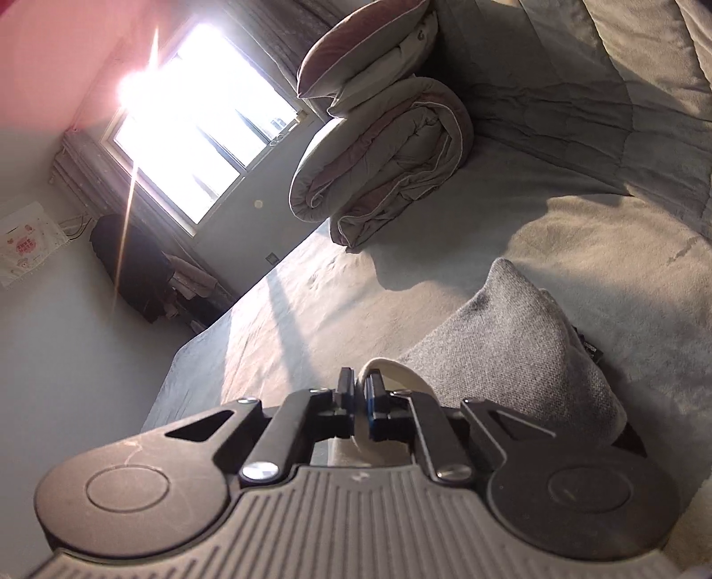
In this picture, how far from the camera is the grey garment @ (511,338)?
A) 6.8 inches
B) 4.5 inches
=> A
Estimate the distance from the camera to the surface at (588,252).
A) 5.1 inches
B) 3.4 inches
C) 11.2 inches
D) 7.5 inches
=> C
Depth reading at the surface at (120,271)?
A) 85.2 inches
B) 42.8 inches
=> A
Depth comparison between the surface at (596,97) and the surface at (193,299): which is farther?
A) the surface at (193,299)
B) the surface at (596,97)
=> A
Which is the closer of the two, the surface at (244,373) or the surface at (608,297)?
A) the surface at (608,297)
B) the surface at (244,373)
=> A
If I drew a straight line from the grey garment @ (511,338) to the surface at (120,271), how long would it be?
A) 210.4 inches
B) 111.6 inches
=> B
